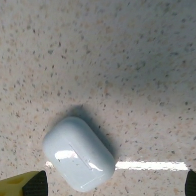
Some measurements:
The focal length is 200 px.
Prompt: To pick up the closed white charging case at pixel (79, 154), how wide is it across (mm)?
Response: ~57mm.

Prompt: Find the depth of the closed white charging case at pixel (79, 154). [mm]
Response: ~146mm.

